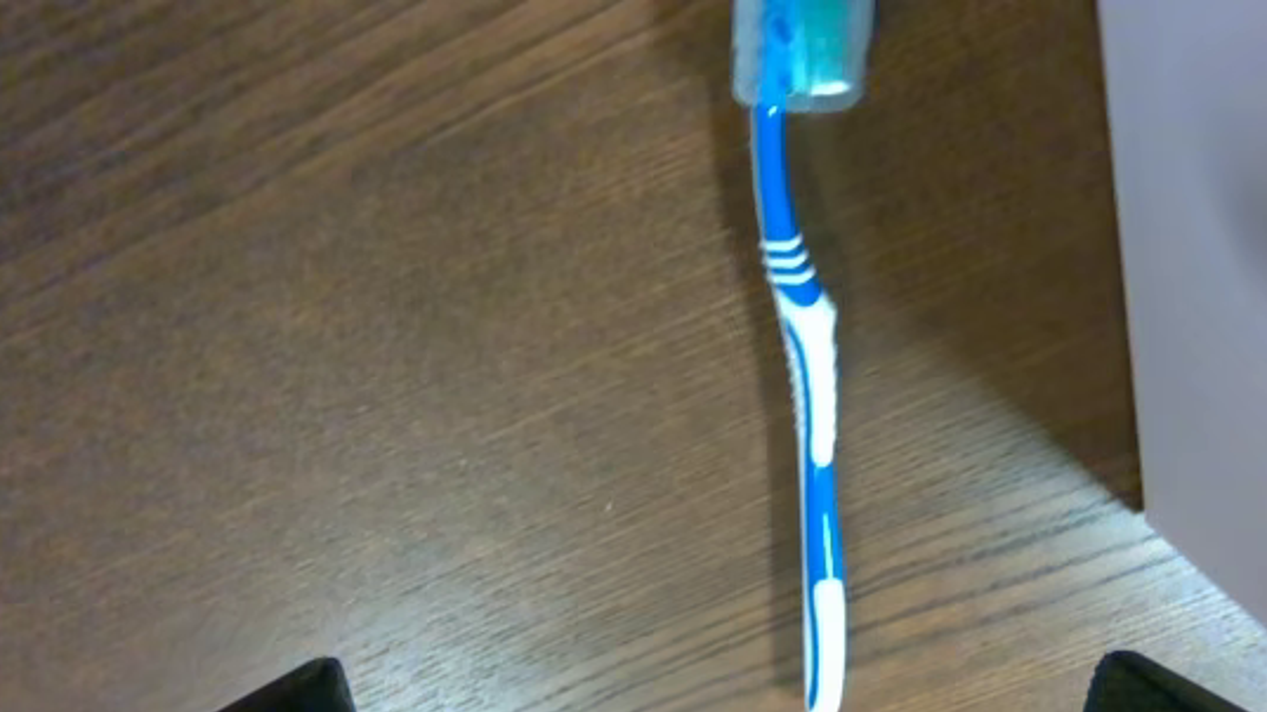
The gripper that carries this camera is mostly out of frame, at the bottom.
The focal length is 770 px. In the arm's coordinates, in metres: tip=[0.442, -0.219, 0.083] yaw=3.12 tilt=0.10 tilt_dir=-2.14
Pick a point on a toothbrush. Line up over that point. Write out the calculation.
Toothbrush: pixel (801, 60)
Where the gripper would land: (708, 432)
Error right in the picture ≈ 0.016 m
Error up in the picture ≈ 0.078 m
Picture right, in the arm's axes = (cos(yaw), sin(yaw)) = (cos(3.12), sin(3.12)) = (-1.000, 0.022)
Picture up, in the arm's axes = (-sin(yaw), cos(yaw)) = (-0.022, -1.000)
Move = error right × picture right + error up × picture up = 0.016 × (-1.000, 0.022) + 0.078 × (-0.022, -1.000) = (-0.018, -0.078) m
Goal = tip + move = (0.442, -0.219) + (-0.018, -0.078) = (0.424, -0.297) m
Length of the move = √((-0.018)² + (-0.078)²) = 0.080 m
Already lined up (within 0.02 m)? 0.080 ≥ 0.02, so no
